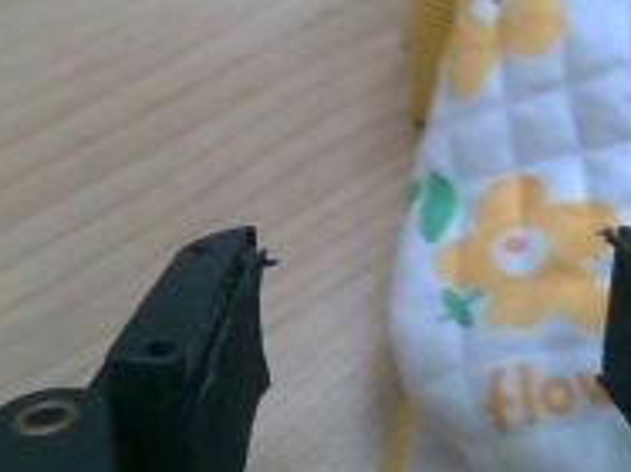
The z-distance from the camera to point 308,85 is 18.9 centimeters.
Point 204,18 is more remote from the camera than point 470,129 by 7.1 centimeters.
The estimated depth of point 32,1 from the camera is 20.2 centimeters.
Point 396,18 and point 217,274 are 13.6 centimeters apart.
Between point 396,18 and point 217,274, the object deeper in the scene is point 396,18.
